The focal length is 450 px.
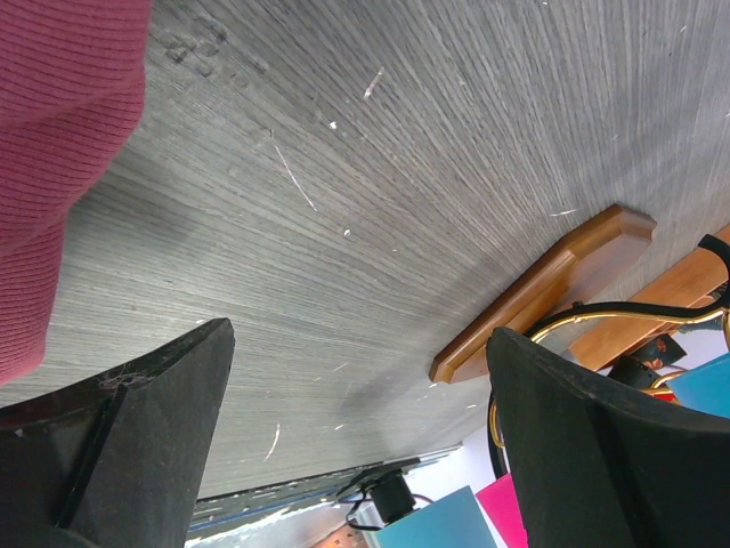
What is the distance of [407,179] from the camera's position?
0.595 ft

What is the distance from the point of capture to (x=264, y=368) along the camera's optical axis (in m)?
0.251

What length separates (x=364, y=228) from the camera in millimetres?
193

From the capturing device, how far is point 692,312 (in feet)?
0.988

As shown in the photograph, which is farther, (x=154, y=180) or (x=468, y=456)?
(x=468, y=456)

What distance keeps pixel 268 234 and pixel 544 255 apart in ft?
0.724

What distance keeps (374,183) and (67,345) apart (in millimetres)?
129

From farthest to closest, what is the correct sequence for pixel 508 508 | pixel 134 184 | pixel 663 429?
pixel 508 508, pixel 134 184, pixel 663 429

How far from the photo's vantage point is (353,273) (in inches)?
8.52

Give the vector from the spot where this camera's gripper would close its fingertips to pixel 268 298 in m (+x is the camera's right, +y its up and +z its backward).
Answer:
(-0.041, 0.007, -0.050)

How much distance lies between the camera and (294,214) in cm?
16.6

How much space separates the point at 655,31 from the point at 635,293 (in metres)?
0.488

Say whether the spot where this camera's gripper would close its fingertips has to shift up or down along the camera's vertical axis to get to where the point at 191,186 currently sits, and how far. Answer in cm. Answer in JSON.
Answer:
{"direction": "up", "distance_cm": 4.4}

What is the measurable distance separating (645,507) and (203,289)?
6.04 inches

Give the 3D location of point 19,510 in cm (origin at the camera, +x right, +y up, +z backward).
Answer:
(-4.8, -3.2, -6.1)

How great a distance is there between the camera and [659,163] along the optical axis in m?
0.288

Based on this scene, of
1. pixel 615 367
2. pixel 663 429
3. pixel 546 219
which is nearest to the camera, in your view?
pixel 663 429

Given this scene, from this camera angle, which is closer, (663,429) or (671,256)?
(663,429)

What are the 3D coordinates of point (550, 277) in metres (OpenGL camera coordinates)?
(0.134, -0.001, -0.322)

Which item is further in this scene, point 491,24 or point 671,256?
point 671,256

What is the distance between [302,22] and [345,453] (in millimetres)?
482

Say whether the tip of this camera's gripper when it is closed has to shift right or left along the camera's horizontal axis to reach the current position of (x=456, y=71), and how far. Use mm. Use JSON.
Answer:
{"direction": "right", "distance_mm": 33}

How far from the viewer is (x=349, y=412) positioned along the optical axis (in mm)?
397

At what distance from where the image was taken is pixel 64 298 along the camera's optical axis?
14.5cm

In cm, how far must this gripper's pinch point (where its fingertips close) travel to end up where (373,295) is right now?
9.6

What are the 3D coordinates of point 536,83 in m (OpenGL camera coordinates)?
(0.066, 0.074, -0.172)

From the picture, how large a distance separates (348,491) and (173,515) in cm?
64.1
